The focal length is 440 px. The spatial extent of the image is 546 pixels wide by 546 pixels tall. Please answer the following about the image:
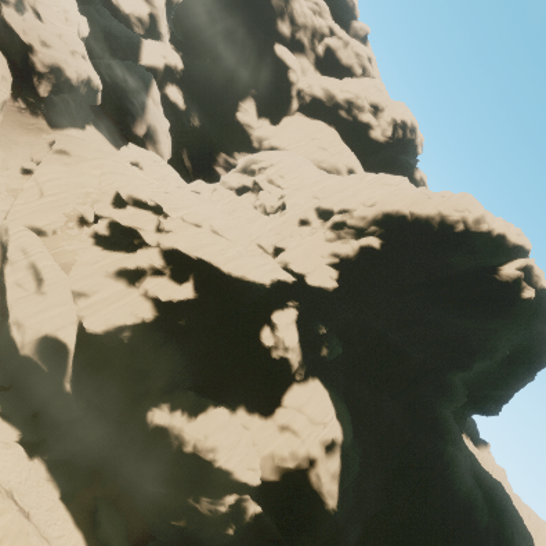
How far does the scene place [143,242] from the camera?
40.1 m

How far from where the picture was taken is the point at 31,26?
49.2 m

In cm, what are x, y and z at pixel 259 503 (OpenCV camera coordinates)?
(-97, 1759, 3712)

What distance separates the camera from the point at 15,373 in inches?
1322

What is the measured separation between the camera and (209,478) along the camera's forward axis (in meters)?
35.2

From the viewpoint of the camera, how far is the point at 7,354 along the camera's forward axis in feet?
110

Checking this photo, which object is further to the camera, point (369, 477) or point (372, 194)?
point (372, 194)

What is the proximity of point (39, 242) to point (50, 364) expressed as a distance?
10527 millimetres

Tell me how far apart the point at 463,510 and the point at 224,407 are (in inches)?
1193

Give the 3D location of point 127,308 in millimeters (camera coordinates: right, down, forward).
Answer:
(-11259, 2542, 35542)

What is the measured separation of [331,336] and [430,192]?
17.7m

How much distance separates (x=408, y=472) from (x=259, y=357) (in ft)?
67.7

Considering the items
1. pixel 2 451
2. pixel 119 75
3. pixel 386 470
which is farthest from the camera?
pixel 119 75

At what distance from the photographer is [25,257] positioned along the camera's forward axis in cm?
3569

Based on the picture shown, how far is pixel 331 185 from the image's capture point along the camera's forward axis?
6089 centimetres

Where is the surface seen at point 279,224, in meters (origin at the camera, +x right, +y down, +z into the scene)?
(0.83, -5.47, 47.31)

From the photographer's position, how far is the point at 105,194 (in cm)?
4558

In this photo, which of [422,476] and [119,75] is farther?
[119,75]

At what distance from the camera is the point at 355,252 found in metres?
43.2

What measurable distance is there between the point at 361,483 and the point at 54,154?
44.1 m

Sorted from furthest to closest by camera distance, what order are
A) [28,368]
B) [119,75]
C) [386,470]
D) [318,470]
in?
[119,75], [386,470], [318,470], [28,368]

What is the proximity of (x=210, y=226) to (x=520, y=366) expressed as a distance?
4104 cm

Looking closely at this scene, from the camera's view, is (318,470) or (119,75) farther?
(119,75)
